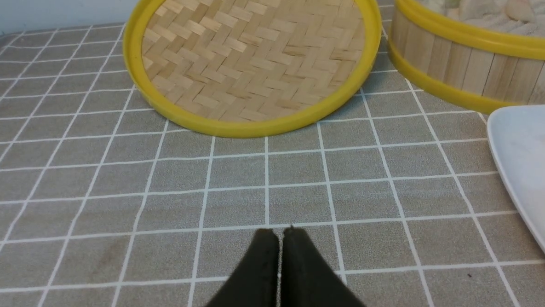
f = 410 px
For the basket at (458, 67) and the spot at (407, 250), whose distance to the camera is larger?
basket at (458, 67)
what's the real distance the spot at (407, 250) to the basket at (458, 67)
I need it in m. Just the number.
0.180
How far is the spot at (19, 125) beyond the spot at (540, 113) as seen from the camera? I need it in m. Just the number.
0.078
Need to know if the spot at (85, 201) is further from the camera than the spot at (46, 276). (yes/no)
yes
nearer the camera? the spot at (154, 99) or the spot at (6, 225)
spot at (6, 225)
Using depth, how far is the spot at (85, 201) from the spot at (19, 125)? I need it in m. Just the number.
0.149
